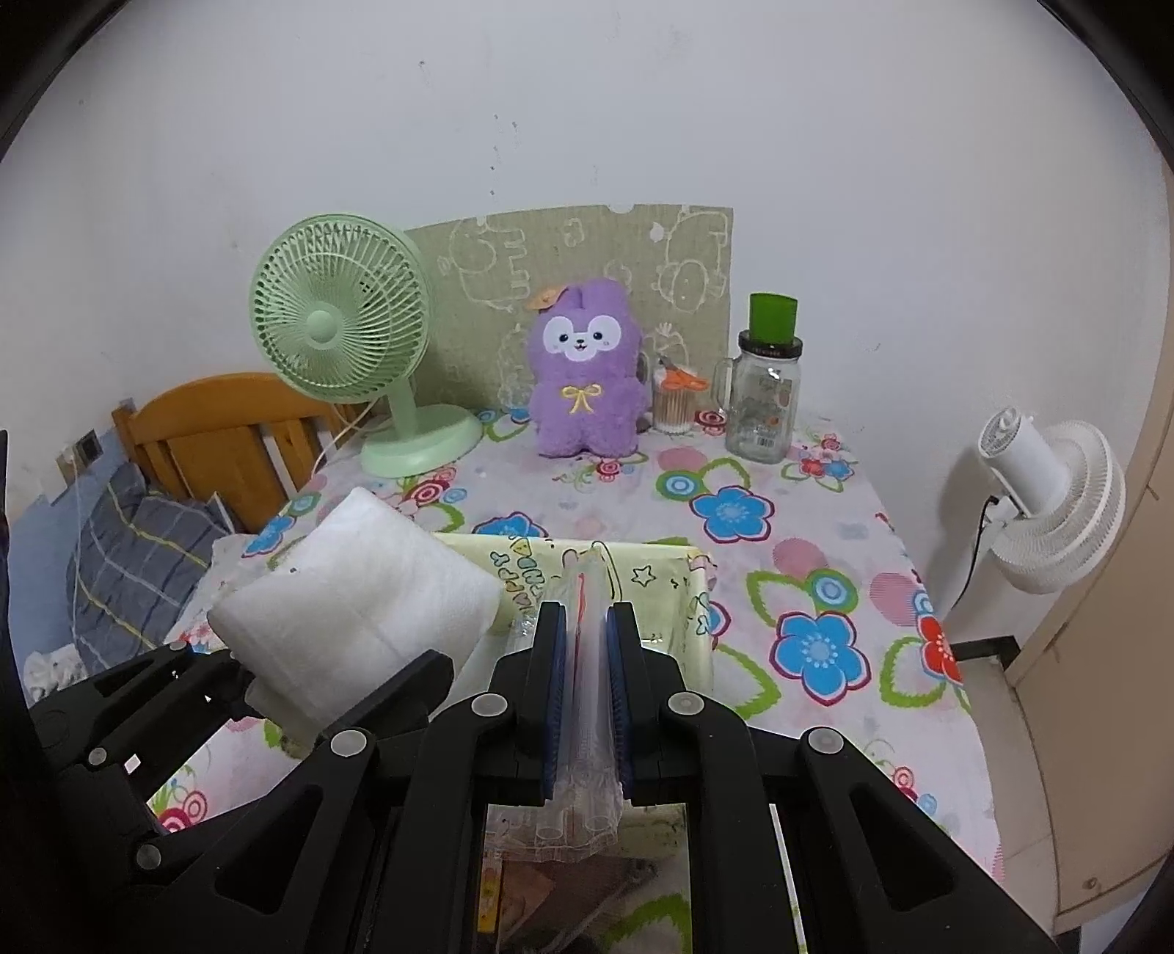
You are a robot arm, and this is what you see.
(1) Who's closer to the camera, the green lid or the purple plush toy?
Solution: The green lid.
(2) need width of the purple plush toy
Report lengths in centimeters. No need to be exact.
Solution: About 12 centimetres.
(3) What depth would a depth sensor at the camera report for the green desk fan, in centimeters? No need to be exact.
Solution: About 36 centimetres.
